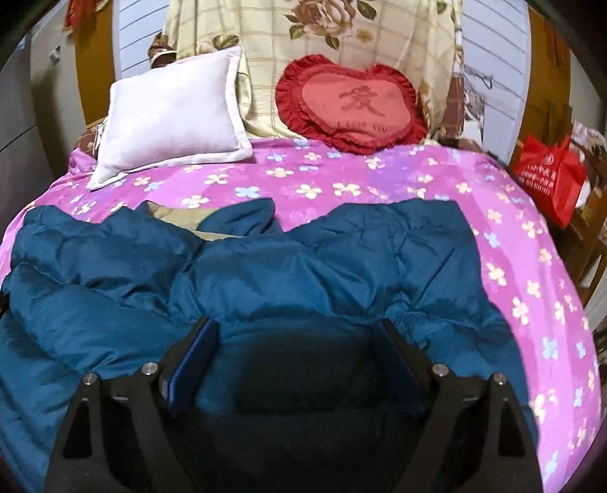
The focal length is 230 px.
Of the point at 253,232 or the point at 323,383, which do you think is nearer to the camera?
the point at 323,383

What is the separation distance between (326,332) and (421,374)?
48 mm

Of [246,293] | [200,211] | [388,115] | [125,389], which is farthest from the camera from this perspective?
[388,115]

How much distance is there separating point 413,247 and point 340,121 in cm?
54.9

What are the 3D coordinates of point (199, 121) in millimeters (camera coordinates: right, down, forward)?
(-206, -306, 420)

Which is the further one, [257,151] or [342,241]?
[257,151]

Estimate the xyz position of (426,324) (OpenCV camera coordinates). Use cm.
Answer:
(6.7, 3.3, 10.0)

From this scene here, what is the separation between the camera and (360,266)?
0.110m

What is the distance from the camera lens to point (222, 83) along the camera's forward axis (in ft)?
1.446

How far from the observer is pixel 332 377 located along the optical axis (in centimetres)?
8.7

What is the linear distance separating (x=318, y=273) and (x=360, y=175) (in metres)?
0.347

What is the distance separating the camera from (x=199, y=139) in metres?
0.431

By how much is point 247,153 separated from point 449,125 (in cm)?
56.7

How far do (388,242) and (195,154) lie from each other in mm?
481

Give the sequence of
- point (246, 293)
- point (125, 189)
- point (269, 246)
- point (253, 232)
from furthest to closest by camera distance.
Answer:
point (125, 189), point (253, 232), point (269, 246), point (246, 293)

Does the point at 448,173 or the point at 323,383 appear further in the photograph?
the point at 448,173

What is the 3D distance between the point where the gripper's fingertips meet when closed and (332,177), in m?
0.303

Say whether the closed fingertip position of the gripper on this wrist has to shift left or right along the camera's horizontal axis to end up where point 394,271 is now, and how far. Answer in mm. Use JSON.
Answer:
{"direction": "right", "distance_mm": 51}

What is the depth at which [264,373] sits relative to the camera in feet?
0.289

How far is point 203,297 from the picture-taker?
0.112 metres

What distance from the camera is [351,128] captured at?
52.5cm

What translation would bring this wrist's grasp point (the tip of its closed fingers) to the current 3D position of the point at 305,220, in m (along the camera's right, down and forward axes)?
(0.014, -0.084, 0.152)

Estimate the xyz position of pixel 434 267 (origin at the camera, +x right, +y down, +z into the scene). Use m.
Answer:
(0.075, 0.004, 0.107)

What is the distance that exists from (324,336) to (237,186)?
30.4 cm

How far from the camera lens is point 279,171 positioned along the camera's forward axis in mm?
378

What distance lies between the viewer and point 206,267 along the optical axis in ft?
0.399

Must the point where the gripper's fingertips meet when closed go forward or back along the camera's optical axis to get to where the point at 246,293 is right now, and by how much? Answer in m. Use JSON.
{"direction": "back", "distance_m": 0.021}
